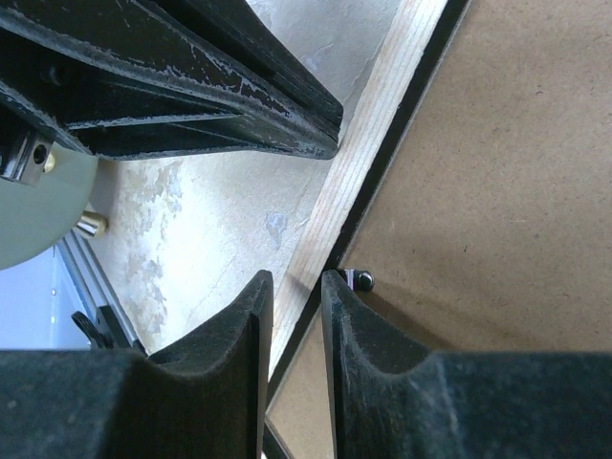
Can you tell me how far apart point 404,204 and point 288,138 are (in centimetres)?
4.1

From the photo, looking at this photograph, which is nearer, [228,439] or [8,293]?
[228,439]

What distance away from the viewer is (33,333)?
573 mm

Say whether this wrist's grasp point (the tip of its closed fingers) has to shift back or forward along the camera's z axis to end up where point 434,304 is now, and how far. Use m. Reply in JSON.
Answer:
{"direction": "back", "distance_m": 0.024}

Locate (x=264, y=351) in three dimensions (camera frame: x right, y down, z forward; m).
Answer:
(-0.012, 0.036, 0.121)

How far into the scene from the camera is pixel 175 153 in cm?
13.6

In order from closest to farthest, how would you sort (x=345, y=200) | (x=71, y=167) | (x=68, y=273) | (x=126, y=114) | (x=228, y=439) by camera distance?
(x=228, y=439), (x=126, y=114), (x=345, y=200), (x=71, y=167), (x=68, y=273)

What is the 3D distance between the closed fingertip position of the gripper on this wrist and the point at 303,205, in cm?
4.1

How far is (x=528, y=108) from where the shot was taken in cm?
10.3

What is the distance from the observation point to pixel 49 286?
0.550 meters

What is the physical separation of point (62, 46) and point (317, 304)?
11.7 cm

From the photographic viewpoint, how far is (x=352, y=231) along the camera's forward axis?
14.5cm

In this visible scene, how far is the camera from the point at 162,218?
11.48 inches

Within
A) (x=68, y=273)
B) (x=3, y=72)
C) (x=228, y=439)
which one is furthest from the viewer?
(x=68, y=273)

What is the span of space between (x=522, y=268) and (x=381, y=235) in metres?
0.045

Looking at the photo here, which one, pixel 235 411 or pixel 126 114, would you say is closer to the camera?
pixel 235 411

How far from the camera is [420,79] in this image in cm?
11.9

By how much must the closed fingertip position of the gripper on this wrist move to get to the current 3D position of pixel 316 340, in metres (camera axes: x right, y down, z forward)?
(0.008, 0.027, 0.017)

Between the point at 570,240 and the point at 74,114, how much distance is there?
13.1cm

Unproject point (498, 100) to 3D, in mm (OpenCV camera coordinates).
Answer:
(50, -33, 108)

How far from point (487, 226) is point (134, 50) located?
0.313 ft

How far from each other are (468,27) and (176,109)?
0.082 meters

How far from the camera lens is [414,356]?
7.5 centimetres

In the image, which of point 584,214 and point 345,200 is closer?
point 584,214

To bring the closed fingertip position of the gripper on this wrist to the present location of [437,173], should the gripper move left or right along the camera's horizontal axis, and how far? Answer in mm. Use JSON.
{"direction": "right", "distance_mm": 42}

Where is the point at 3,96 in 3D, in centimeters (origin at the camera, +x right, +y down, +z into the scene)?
(-7.2, -3.2, 9.8)

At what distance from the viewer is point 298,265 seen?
15.8 centimetres
